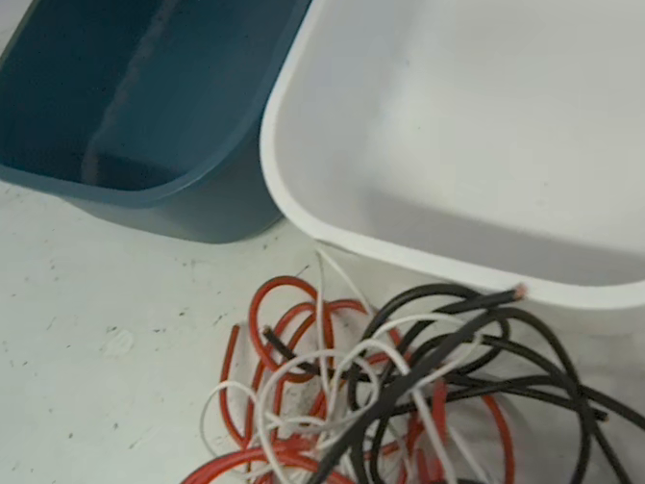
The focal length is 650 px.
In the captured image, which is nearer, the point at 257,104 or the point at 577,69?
the point at 257,104

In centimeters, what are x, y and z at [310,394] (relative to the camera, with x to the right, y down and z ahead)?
(-0.4, 5.3, 24.7)

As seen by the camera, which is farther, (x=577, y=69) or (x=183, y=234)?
(x=183, y=234)

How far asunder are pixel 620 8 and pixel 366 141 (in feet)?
0.392

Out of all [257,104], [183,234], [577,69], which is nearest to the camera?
[257,104]

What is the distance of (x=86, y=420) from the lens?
29.7cm

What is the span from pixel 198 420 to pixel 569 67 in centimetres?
20.7

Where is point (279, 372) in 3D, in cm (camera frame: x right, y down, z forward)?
(-1.5, 4.4, 24.0)

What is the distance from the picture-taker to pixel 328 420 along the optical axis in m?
0.221

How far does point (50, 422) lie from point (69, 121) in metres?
0.144

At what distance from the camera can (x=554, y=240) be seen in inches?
9.40

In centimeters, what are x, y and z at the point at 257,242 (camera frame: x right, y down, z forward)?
(-2.9, -0.1, 29.7)

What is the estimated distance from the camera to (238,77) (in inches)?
13.48

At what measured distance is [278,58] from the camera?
0.244 m

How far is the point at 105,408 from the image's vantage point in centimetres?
29.5

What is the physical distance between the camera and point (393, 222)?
0.882 feet

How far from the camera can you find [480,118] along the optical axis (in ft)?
0.892

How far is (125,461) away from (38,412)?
5.8cm

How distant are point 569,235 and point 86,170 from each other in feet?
0.815

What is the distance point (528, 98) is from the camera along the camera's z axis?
0.874 ft

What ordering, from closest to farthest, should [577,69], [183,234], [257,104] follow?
[257,104], [577,69], [183,234]

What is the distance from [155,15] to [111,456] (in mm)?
232
